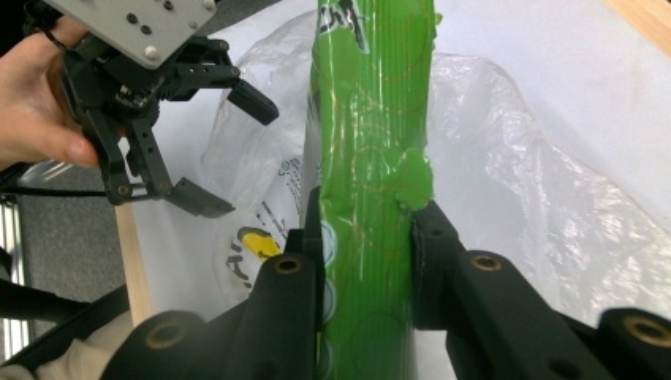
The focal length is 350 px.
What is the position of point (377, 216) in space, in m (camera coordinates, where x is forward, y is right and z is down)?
(0.079, 0.010, 0.006)

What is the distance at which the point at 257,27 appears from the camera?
1.315 feet

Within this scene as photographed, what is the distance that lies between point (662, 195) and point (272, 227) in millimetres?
306

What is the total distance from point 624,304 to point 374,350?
0.500 ft

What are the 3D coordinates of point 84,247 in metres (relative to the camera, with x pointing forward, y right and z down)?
(1.178, -0.864, 0.201)

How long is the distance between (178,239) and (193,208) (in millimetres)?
112

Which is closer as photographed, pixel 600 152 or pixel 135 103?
pixel 135 103

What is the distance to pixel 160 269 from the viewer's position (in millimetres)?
321

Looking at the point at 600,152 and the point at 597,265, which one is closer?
the point at 597,265

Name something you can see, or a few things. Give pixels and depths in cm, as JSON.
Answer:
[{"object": "green packet", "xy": [367, 143], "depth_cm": 8.0}]

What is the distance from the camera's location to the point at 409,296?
0.264 feet

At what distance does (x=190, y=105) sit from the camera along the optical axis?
382 mm

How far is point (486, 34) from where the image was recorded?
333mm

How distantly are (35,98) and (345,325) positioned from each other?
0.25 metres

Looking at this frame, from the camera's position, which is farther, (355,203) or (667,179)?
(667,179)

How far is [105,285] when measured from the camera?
111.1 cm

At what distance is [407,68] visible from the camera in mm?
83

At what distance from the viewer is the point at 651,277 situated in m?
0.16
